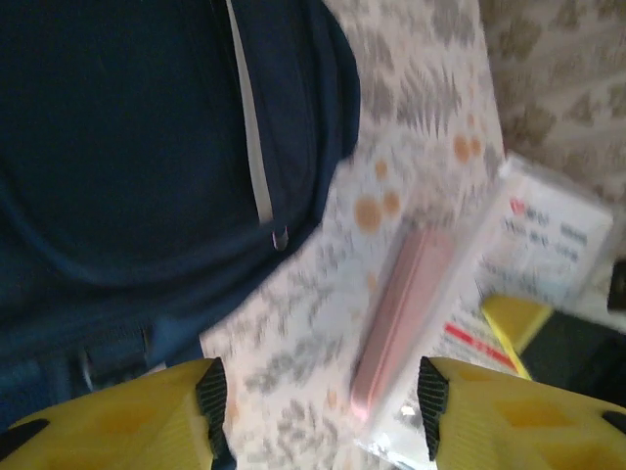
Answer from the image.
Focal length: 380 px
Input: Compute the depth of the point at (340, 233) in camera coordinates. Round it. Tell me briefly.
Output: Roughly 14 inches from the viewpoint.
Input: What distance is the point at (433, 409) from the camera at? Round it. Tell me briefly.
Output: That's 3 inches.
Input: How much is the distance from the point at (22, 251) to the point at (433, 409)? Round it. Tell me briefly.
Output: ~6 inches
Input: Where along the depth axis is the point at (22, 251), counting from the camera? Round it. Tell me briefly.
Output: Around 5 inches.
